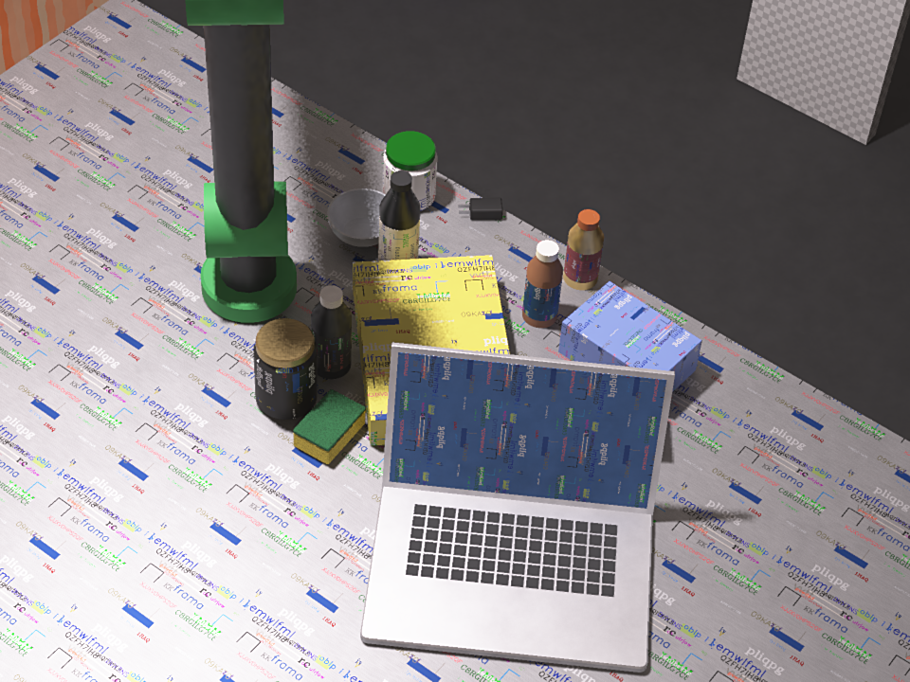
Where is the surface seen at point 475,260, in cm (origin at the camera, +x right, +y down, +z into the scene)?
(2.9, -11.4, 279.3)

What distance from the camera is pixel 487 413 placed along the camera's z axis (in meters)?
2.504

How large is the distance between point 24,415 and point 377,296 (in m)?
0.504

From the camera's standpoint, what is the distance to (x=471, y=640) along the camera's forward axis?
242.6 cm

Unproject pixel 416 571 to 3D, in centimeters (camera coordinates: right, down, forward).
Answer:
(-4.8, 29.0, 248.9)

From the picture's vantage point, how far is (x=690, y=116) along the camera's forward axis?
409.6cm

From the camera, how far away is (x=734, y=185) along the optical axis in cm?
396.8

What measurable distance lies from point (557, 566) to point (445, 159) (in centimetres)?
161.6

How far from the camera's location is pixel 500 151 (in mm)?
4001

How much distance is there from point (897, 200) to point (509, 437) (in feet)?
5.597

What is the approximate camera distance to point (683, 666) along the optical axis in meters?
2.431

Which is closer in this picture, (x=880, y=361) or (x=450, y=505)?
(x=450, y=505)

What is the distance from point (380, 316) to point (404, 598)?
43.5cm

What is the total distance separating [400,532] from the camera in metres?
2.528

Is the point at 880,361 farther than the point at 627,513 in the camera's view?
Yes

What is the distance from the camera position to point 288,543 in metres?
2.523

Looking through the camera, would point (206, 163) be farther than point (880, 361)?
No
